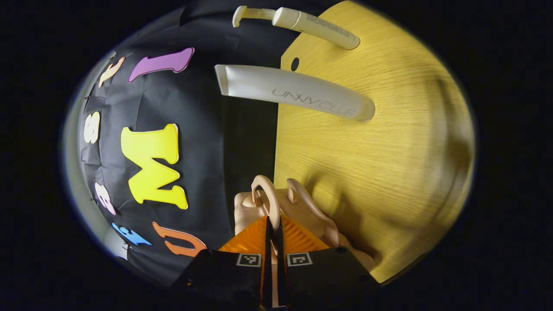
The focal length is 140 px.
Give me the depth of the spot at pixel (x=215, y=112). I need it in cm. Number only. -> 35.6
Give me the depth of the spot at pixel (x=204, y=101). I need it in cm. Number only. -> 34.0
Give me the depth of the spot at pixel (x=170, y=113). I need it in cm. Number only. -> 31.9
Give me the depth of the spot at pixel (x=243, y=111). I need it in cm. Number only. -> 38.7
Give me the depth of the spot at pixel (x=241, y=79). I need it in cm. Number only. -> 7.4
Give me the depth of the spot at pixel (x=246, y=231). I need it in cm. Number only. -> 9.9
